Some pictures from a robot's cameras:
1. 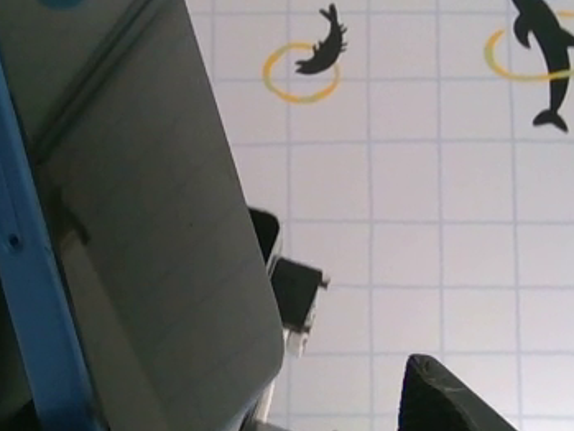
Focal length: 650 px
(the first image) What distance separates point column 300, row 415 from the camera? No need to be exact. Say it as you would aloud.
sixty-six centimetres

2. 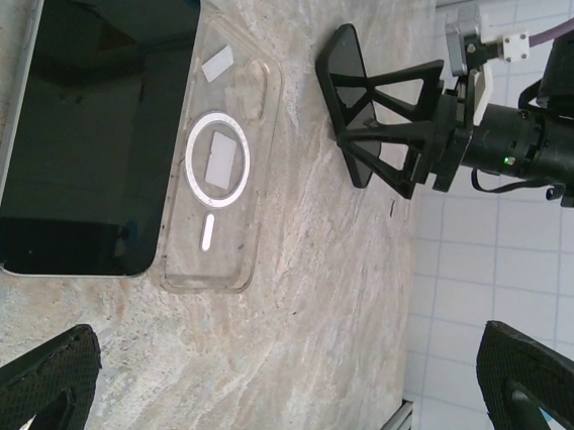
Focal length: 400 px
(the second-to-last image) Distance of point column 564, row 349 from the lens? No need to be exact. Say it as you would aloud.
sixty-eight centimetres

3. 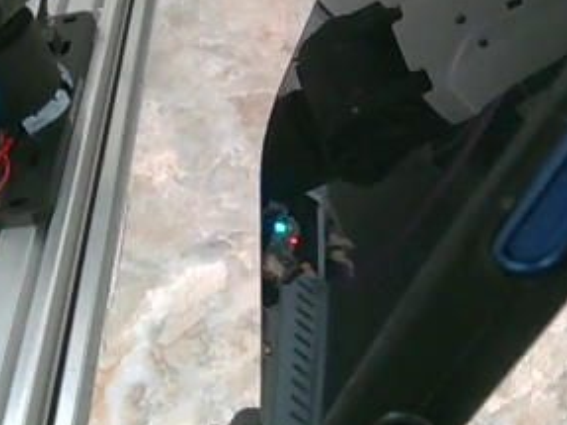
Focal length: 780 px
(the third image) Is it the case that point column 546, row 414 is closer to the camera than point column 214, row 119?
yes

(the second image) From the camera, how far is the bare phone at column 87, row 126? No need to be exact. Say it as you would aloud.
fifteen centimetres

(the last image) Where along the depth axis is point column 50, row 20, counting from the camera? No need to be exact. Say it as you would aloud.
fifty-six centimetres

